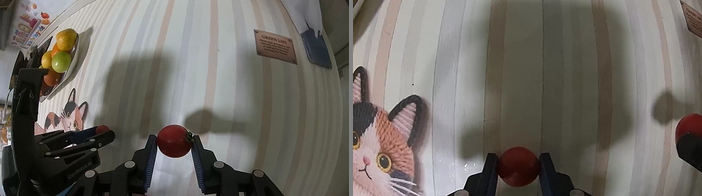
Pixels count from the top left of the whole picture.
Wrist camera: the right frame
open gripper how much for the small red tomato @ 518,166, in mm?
26 mm

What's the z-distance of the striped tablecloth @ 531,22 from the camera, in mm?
133 mm

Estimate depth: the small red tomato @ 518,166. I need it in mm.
112 mm

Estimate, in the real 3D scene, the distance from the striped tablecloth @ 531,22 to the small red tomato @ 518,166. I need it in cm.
10.4 cm

